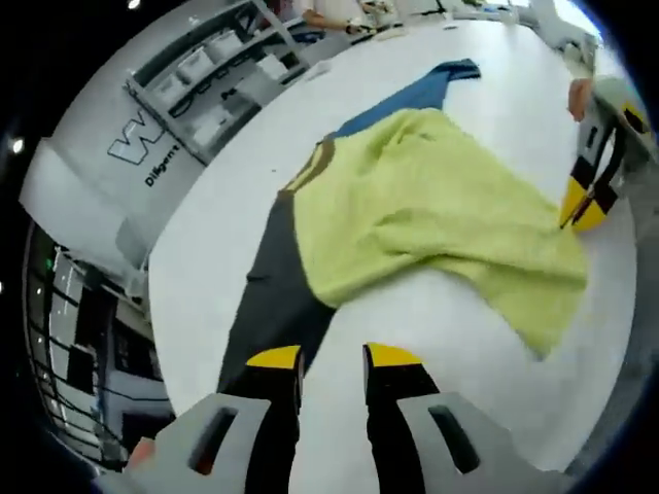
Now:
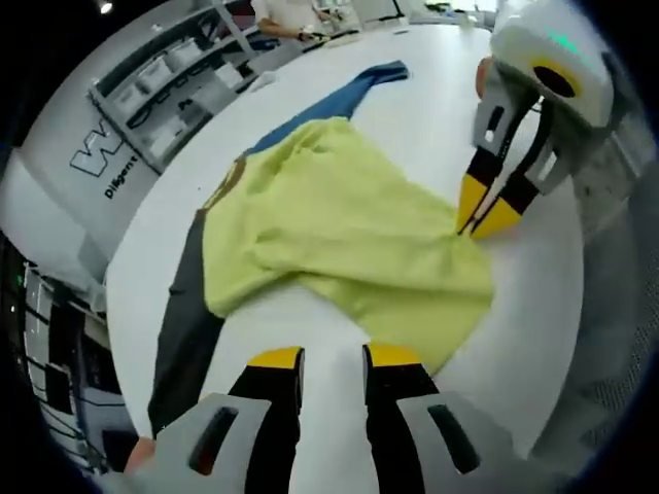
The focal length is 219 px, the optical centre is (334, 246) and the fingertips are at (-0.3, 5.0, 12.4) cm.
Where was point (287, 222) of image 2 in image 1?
[420, 204]
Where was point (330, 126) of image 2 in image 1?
[427, 115]
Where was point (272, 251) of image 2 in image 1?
[408, 233]
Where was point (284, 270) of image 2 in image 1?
[423, 254]
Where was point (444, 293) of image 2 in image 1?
[557, 278]
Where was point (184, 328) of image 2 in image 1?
[272, 319]
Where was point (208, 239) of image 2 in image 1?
[302, 222]
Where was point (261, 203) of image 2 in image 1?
[371, 185]
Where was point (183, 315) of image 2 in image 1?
[269, 304]
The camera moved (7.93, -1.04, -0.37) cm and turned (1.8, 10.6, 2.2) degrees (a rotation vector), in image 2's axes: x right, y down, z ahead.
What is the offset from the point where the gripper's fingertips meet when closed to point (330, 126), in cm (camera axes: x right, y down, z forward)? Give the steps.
In image 1: (427, 115)
Lens distortion: too large to triangulate
Depth by eye: about 27.6 cm
Right of the camera: about -0.6 cm
Down from the camera: about -17.0 cm
Offset = (right, down, depth) - fingertips = (-0.6, -17.0, 27.6) - (-0.3, 5.0, 12.4) = (-0.3, -22.0, 15.2) cm
Would the fingertips close on that exact spot? no
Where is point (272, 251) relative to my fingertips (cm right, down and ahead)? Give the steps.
In image 1: (408, 233)
Lens distortion: small
Without the rotation = (408, 233) rotated by (-1.8, -10.6, -2.2) degrees = (365, 238)
Parallax in x = 365 - 272 = 93 px
Pixels from centre = 365 - 334 = 31 px
Depth = (focal length * move right - pixels from centre * move ahead) / parallax = (219 * 7.93 - 31 * (-0.37)) / 93 = (1736.67 - (-11.47)) / 93 = 1748.14 / 93 = 18.8 cm
Right of the camera: about -5.5 cm
Down from the camera: about 0.5 cm
Offset = (right, down, depth) - fingertips = (-5.5, 0.5, 18.8) - (-0.3, 5.0, 12.4) = (-5.2, -4.5, 6.4) cm
Would the fingertips close on that exact spot? no
